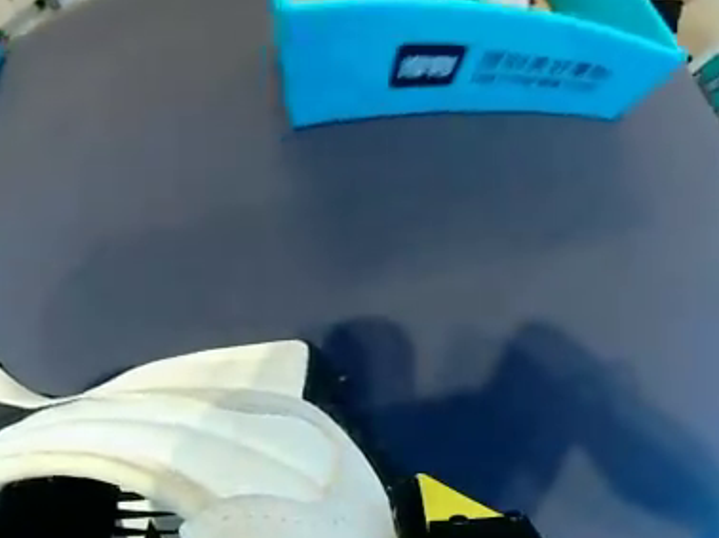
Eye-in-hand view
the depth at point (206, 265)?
30.1 centimetres
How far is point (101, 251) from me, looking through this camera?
29.5 centimetres
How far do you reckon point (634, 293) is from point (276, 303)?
34.2 centimetres
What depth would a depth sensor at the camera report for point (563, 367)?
31.1 centimetres
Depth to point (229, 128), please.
33.2 centimetres
